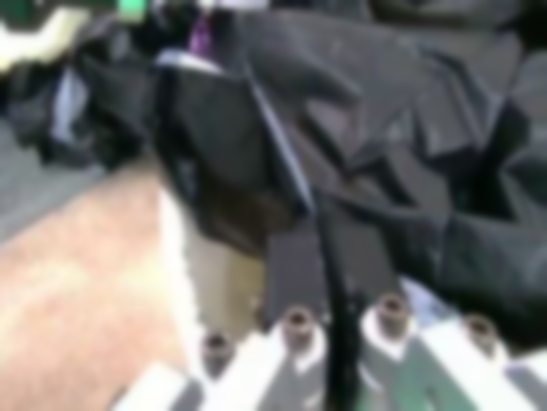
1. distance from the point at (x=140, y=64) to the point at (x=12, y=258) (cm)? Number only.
33.5
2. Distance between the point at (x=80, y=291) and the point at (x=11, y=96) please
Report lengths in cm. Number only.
30.2
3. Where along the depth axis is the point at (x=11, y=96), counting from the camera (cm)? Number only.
69.1
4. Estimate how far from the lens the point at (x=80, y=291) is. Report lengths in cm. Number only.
62.1
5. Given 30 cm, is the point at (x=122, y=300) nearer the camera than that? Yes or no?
no
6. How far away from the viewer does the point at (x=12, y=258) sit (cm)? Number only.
65.4
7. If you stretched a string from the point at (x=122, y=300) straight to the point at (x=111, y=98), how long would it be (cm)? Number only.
27.4
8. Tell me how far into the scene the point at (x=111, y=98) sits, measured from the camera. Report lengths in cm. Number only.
70.0
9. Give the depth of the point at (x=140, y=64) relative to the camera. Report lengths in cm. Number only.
73.2
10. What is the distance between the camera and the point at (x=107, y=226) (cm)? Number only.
69.5
